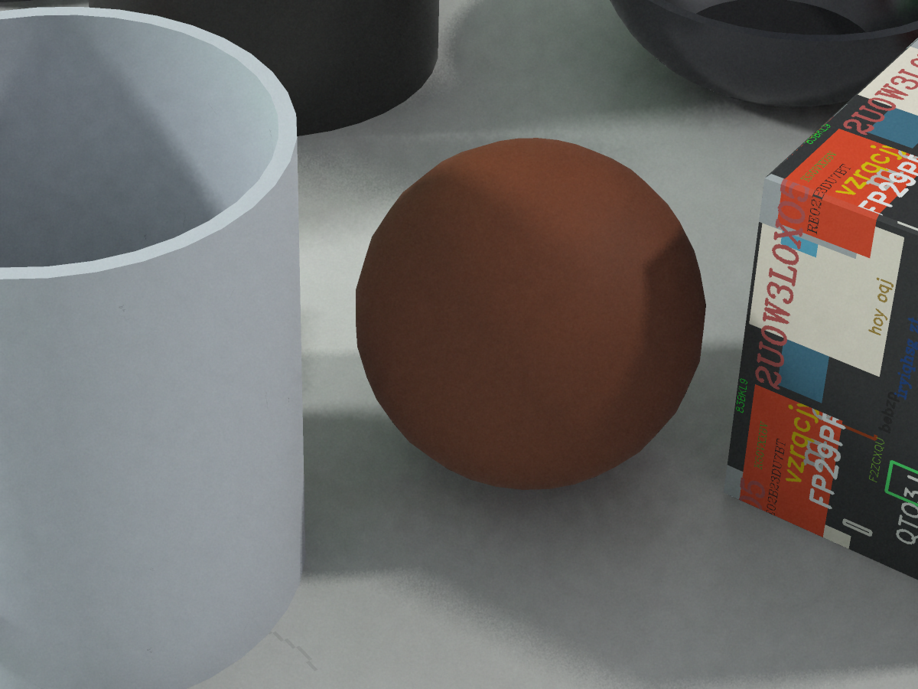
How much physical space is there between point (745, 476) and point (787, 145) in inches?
5.27

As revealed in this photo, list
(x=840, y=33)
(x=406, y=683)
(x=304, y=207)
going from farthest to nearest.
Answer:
(x=840, y=33) > (x=304, y=207) > (x=406, y=683)

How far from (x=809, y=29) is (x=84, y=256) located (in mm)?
231

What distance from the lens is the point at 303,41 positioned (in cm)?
52.3

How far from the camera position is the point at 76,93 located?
0.404 m

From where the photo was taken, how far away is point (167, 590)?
0.377 metres

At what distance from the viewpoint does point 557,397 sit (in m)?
0.398

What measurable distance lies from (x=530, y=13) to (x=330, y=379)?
0.163 metres

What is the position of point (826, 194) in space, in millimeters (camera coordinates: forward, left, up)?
(388, -64, 26)

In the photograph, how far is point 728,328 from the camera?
0.481 m

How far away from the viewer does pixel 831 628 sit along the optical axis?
0.409m

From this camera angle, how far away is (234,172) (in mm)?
399

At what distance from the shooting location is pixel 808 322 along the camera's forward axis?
0.403 m

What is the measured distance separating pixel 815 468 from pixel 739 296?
0.257 feet

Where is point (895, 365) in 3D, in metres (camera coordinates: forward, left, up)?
(0.397, -0.077, -0.004)

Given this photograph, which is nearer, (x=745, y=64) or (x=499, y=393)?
(x=499, y=393)

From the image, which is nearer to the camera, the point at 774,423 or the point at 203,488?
the point at 203,488
